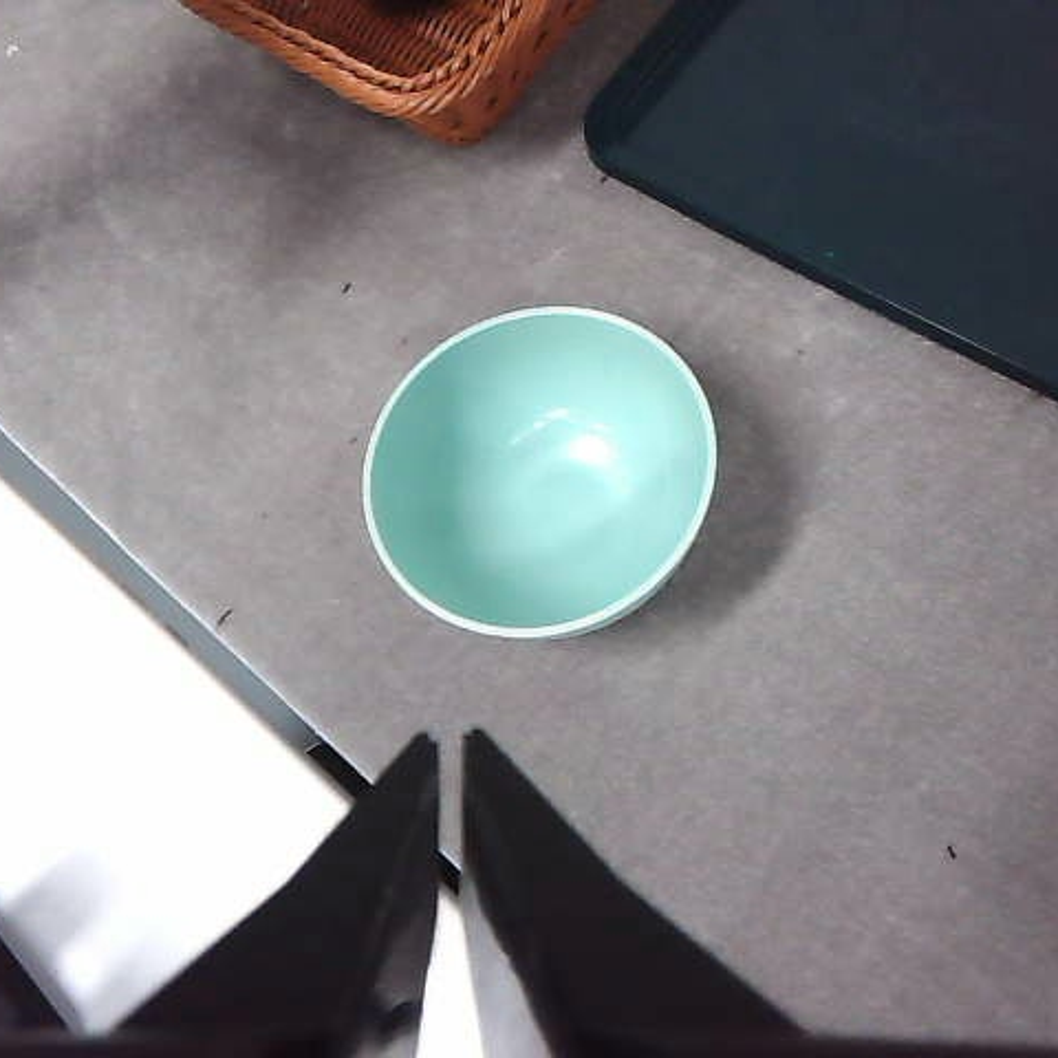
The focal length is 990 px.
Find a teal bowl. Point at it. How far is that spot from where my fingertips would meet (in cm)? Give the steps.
Where the fingertips would meet: pixel (453, 764), depth ≈ 12.3 cm
Teal bowl: pixel (545, 470), depth ≈ 38.2 cm
Forward = object depth − fingertip depth = 38.2 − 12.3 = 25.9 cm
Right of the fingertips ≈ 3.8 cm
Down from the fingertips ≈ -5.1 cm
Distance = √(forward² + right² + down²) = √(25.9² + 3.8² + (-5.1)²) = 26.7 cm
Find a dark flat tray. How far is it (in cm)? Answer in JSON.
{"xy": [922, 153], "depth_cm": 38.4}
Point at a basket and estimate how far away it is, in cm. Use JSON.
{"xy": [408, 49], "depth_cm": 47.7}
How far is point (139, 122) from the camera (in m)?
0.526
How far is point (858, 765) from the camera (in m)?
0.320
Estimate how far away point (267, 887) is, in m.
0.364
